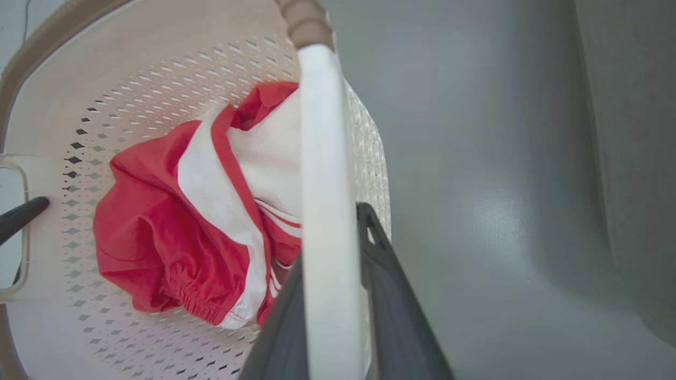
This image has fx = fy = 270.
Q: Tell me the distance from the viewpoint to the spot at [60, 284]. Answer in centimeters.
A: I'd say 18.0 cm.
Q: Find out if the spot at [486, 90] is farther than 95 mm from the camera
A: Yep
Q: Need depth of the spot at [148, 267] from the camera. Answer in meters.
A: Its depth is about 0.185 m.
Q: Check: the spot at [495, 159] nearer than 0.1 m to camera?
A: Nope
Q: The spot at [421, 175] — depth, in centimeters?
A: 20.3 cm, roughly.
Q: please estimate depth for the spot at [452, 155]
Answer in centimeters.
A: I'd estimate 19.5 cm.
